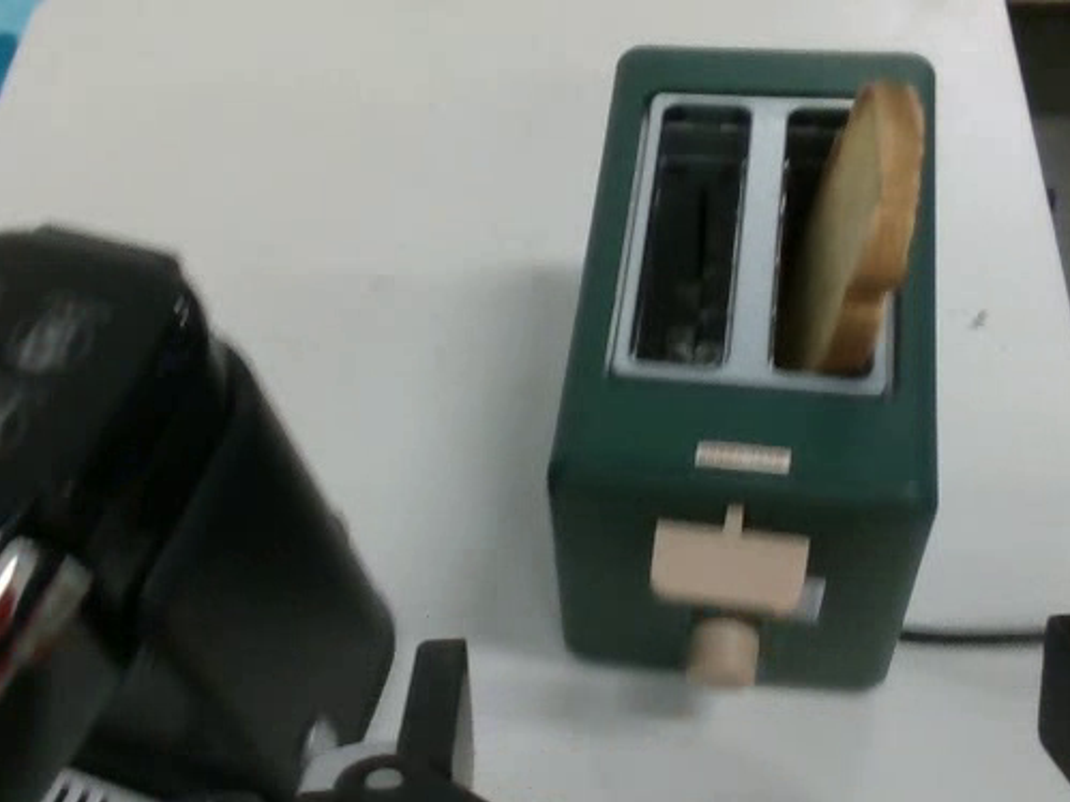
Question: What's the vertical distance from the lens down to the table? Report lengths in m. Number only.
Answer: 0.504

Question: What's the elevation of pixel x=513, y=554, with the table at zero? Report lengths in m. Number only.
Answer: 0.000

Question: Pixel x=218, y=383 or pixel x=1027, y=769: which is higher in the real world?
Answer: pixel x=218, y=383

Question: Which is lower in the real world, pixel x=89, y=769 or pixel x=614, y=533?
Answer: pixel x=89, y=769

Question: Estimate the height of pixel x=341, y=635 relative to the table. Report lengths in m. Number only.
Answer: 0.064

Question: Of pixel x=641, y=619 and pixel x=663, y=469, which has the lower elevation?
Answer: pixel x=641, y=619

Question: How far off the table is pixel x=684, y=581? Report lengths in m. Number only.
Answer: 0.142

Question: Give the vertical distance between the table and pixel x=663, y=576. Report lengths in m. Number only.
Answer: 0.142

